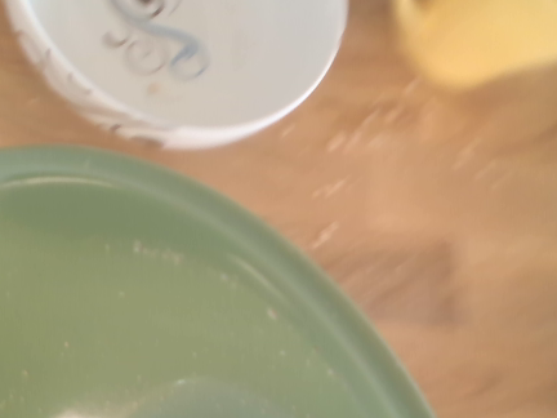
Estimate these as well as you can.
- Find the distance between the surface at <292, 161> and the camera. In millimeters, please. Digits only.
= 366
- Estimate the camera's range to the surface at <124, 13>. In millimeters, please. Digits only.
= 343
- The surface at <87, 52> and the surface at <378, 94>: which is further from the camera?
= surface at <378, 94>
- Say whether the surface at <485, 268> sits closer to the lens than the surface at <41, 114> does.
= nope
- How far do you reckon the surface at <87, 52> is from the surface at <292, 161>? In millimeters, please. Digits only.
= 105
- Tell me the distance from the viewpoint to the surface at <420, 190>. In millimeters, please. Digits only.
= 390
